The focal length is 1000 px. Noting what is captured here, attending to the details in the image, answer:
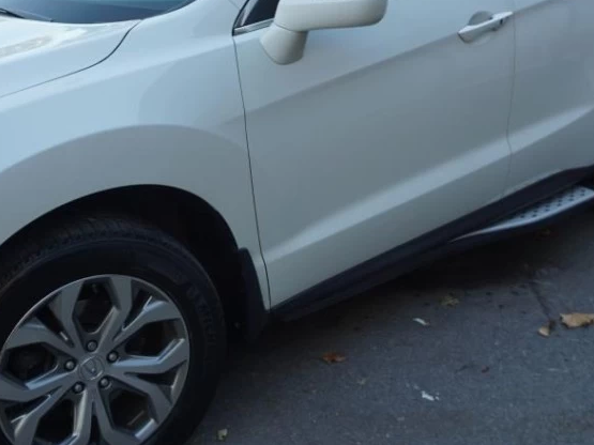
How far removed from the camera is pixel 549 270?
14.4ft

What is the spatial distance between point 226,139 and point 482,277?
184 cm

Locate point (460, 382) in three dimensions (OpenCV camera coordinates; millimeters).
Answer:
(541, 531, 3457)

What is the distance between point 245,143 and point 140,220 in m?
0.38

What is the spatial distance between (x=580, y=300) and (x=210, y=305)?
185 centimetres

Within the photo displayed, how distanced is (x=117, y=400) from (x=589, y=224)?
2.81 meters

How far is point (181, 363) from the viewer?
2823mm

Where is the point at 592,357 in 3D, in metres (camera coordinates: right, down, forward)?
(1.02, 0.47, 3.65)

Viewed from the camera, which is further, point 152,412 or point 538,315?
point 538,315

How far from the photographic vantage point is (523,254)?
456 centimetres

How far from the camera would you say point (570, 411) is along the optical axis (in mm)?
3303

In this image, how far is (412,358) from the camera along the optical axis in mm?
3599

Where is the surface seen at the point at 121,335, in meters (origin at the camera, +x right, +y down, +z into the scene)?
(-0.47, 0.30, 2.66)

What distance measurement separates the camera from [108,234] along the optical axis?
8.41 ft

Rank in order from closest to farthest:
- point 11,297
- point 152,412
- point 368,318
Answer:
point 11,297, point 152,412, point 368,318

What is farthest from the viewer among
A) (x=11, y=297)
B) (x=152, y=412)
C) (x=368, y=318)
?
(x=368, y=318)

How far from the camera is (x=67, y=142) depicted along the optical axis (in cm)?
244

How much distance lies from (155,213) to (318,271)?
0.63m

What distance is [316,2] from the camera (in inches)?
108

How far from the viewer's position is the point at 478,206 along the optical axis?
12.5ft

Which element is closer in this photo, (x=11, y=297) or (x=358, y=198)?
(x=11, y=297)

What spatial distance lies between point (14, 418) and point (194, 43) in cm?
112

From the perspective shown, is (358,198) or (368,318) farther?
(368,318)
